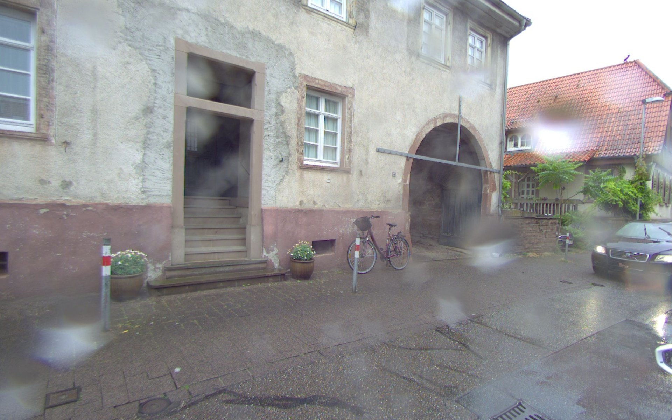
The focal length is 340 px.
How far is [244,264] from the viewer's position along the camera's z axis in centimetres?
598

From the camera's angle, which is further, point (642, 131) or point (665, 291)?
point (642, 131)

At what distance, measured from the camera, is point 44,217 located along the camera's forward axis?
4369 millimetres

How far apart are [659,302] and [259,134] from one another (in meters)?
9.33

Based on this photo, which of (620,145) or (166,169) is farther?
(620,145)

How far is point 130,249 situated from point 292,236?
2.68m

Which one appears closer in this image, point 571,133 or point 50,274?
point 50,274

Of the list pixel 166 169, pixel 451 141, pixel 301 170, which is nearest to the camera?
pixel 166 169

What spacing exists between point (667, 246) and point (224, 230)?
31.8 ft

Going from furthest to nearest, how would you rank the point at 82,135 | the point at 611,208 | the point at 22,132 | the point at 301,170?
the point at 611,208 > the point at 301,170 > the point at 82,135 > the point at 22,132

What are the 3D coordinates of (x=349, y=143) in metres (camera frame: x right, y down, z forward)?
(0.24, -1.43, 7.41)

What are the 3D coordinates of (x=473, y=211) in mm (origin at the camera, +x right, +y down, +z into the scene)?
(4348, -27, 11140)

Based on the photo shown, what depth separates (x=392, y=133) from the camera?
26.8 feet

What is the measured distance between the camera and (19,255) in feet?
13.9

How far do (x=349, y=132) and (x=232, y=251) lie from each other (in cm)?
340

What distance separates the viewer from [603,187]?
47.8 ft

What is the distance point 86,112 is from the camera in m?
4.64

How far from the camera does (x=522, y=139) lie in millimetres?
20658

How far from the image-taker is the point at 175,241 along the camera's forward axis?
538cm

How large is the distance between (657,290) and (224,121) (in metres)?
10.1

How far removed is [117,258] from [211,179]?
3187 mm

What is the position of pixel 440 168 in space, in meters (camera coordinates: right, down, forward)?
(3.58, -1.49, 12.05)

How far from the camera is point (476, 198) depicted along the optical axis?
11.1 m
